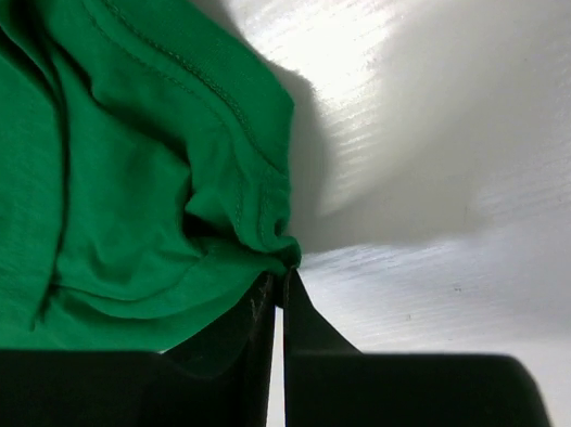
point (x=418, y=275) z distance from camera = 0.14 meters
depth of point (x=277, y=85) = 0.13 meters
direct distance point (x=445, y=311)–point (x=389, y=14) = 0.10 meters
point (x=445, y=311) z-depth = 0.15 meters
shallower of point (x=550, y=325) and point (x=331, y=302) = point (x=550, y=325)
